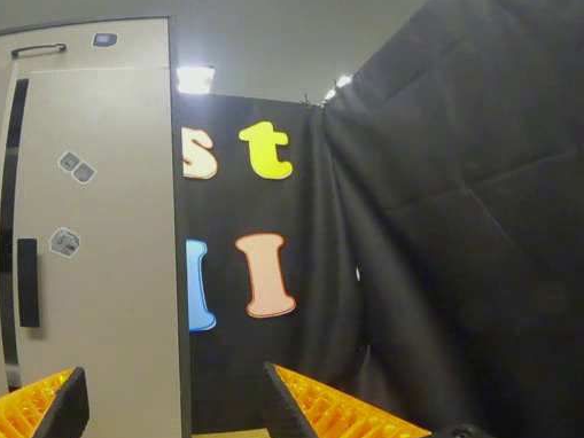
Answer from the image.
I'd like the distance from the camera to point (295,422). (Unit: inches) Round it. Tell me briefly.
The depth of point (295,422) is 4 inches.
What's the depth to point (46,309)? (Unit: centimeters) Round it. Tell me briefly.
Relative to the camera, point (46,309) sits at a depth of 27 centimeters.
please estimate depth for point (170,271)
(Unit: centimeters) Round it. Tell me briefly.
The estimated depth of point (170,271) from the camera is 32 centimeters.
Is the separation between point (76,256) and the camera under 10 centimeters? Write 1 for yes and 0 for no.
0
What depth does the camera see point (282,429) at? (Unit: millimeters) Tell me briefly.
From the lens, point (282,429) is about 99 millimeters away.
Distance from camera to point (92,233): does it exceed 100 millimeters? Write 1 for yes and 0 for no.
1
